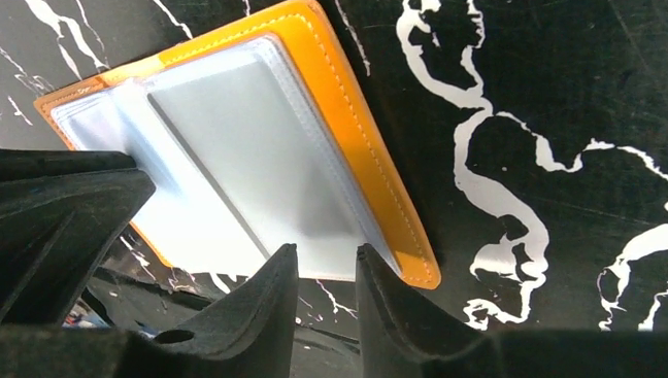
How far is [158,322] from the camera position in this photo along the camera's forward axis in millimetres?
364

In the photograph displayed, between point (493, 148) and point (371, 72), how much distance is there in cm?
3.7

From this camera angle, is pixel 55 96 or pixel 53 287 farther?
pixel 55 96

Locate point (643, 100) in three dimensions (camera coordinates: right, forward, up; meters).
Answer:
(0.063, 0.091, 0.018)

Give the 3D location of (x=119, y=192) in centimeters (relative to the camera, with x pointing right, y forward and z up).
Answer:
(-8.0, 16.5, -0.1)

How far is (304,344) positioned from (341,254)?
124mm

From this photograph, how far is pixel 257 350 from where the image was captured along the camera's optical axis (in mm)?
72

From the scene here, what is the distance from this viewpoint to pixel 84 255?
16.3 cm

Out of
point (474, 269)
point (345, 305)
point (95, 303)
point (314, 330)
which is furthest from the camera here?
point (95, 303)

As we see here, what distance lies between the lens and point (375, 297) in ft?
0.318

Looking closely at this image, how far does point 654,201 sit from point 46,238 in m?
0.175

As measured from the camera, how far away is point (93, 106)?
16.9cm

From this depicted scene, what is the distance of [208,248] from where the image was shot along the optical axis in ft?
0.669

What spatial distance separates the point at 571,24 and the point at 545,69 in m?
0.010

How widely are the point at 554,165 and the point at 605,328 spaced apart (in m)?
0.067

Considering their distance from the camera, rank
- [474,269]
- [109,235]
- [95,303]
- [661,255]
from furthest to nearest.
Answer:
[95,303] > [109,235] > [474,269] > [661,255]

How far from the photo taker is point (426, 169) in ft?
0.421

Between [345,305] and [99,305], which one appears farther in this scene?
[99,305]

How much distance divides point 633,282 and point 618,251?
1.3 cm

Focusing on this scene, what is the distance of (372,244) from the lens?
0.151 metres

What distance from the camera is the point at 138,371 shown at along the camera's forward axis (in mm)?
37

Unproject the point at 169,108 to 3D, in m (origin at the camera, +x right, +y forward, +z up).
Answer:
(-0.054, 0.145, 0.026)

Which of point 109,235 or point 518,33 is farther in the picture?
point 109,235
